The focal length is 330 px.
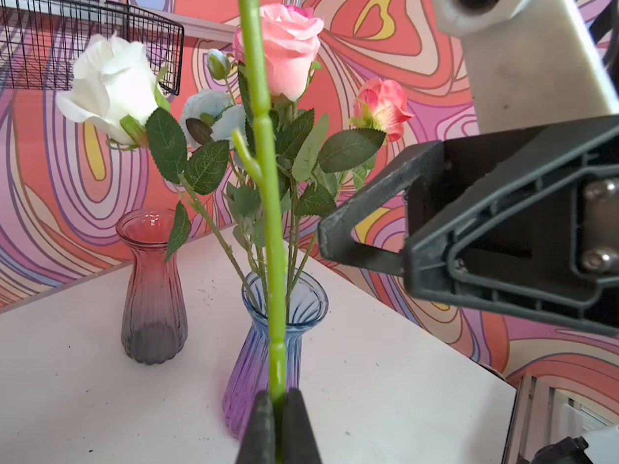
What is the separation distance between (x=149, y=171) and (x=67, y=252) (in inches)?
8.61

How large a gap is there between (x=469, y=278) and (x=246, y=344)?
35.5cm

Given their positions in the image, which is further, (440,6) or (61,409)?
(61,409)

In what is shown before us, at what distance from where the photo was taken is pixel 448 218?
0.103 meters

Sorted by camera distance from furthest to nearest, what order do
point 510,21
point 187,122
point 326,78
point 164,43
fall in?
1. point 326,78
2. point 164,43
3. point 187,122
4. point 510,21

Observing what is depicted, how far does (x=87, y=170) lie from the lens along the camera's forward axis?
573 millimetres

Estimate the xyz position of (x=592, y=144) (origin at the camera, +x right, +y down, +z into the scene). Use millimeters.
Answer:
(82, -24, 108)

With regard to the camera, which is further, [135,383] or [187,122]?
[135,383]

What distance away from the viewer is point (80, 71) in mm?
168

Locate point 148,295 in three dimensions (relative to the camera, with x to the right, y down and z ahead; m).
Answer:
(-0.232, 0.084, 0.452)

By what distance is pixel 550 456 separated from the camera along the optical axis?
1.309 feet

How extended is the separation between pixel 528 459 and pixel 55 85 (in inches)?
36.04

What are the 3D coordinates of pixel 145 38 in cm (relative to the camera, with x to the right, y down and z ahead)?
(-30.1, -33.1, 56.6)

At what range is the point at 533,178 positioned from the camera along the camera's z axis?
0.350ft

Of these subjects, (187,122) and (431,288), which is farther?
(187,122)

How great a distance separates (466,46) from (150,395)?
0.527 m

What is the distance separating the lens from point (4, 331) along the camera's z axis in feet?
1.578

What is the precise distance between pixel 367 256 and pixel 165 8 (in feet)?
2.134

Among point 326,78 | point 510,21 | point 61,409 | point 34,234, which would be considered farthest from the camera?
point 326,78

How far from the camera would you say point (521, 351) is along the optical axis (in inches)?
28.01

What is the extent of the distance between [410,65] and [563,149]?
648 mm

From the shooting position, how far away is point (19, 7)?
0.378 m

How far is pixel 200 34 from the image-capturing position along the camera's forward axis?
60.8 centimetres
